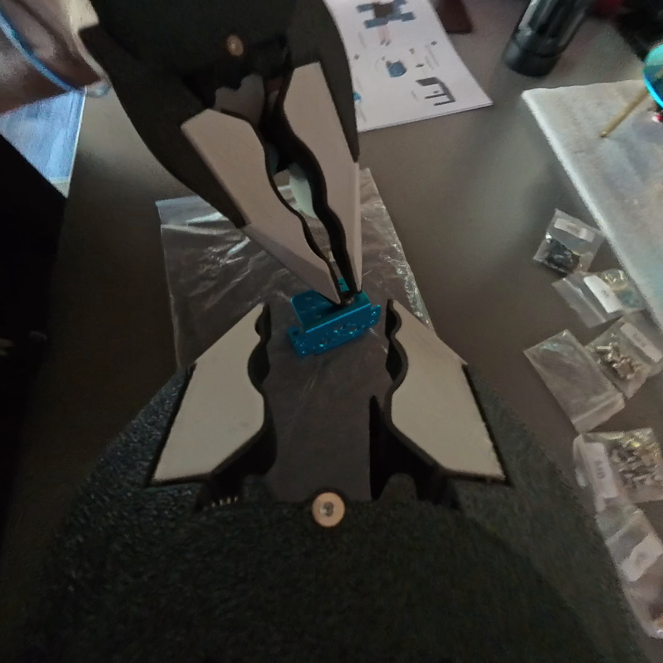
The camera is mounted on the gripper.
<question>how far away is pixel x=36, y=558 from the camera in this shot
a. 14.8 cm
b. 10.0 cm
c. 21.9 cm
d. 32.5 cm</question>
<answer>a. 14.8 cm</answer>
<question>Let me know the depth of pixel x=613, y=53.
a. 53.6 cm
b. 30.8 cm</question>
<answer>b. 30.8 cm</answer>
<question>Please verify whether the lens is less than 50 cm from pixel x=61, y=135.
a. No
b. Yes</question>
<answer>a. No</answer>
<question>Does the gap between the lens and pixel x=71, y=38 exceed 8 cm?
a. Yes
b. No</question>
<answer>a. Yes</answer>
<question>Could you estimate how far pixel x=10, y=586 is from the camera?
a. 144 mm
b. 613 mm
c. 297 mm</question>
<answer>a. 144 mm</answer>
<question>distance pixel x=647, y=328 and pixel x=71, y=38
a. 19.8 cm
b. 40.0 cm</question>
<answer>b. 40.0 cm</answer>
